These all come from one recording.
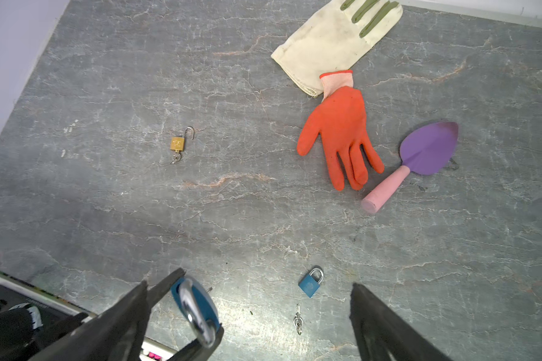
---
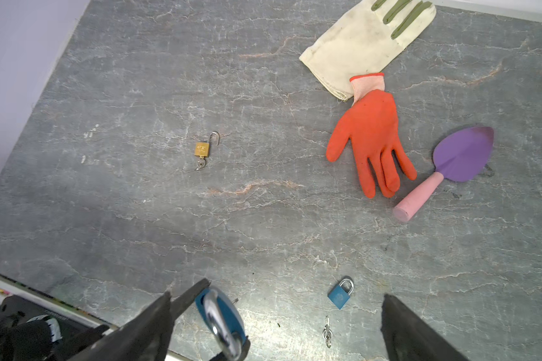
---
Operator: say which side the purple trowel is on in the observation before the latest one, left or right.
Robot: Right
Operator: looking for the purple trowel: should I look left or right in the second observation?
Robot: Right
